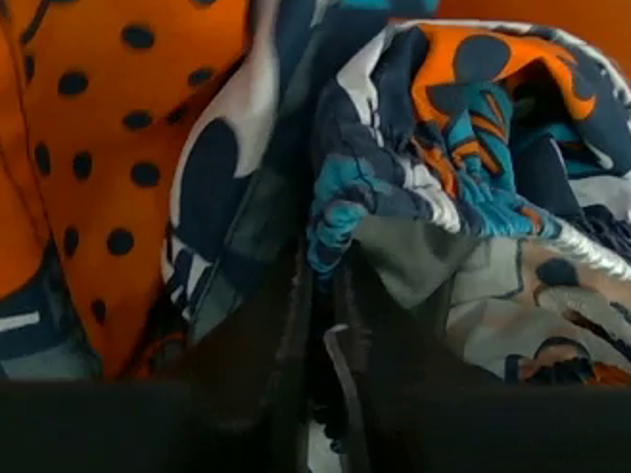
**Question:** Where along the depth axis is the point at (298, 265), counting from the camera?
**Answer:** 12.8 cm

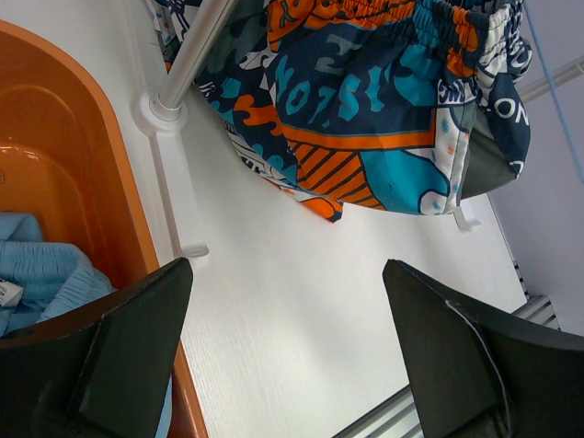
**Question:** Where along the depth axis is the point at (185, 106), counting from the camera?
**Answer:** 42.4 cm

